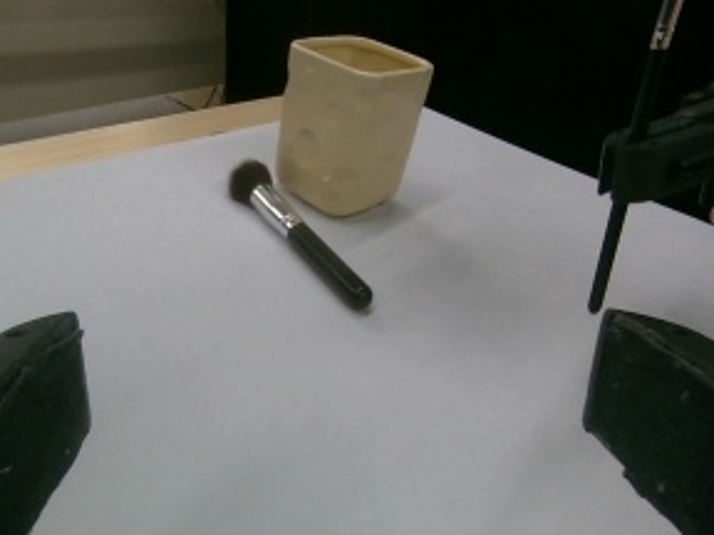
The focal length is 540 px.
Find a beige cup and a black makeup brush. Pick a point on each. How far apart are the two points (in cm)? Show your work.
Beige cup: pixel (358, 80), depth ≈ 33.9 cm
Black makeup brush: pixel (251, 191), depth ≈ 39.5 cm
Offset in the image plane ≈ 9.2 cm
Depth offset = 39.5 − 33.9 = 5.6 cm
Straight-line distance = √(offset in the image plane² + depth offset²) = √(9.2² + 5.6²) = 10.8 cm
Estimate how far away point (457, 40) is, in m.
0.971
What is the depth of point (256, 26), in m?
1.290
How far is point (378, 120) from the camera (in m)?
0.356
